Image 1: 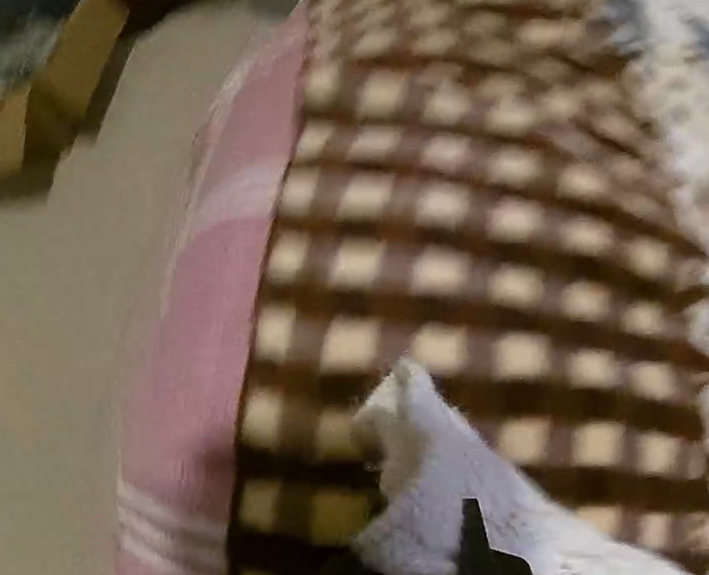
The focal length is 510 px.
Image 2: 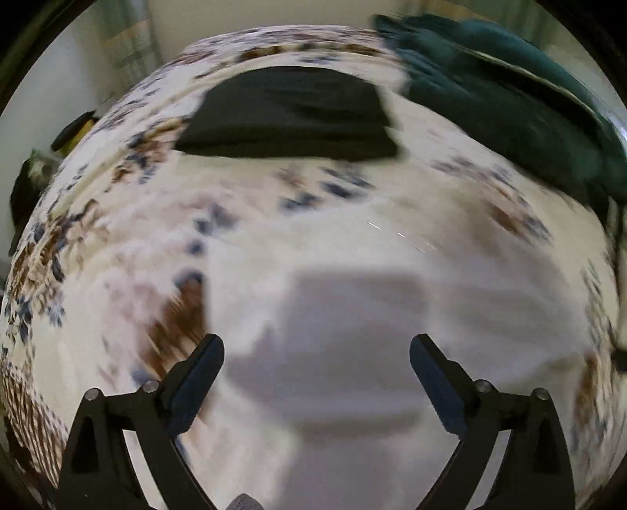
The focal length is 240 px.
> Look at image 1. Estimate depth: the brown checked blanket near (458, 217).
178 mm.
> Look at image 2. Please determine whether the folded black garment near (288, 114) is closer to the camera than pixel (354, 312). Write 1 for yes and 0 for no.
0
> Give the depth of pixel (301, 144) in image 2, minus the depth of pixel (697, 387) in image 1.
124 mm.
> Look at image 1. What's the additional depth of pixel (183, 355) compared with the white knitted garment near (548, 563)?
27 mm.
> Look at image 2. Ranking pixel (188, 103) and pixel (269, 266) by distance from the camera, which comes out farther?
Pixel (188, 103).
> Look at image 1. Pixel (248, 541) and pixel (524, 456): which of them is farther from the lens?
Pixel (524, 456).
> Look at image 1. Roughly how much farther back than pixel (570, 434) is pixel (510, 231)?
31 mm.
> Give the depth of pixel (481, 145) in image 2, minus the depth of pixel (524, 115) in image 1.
131 mm.
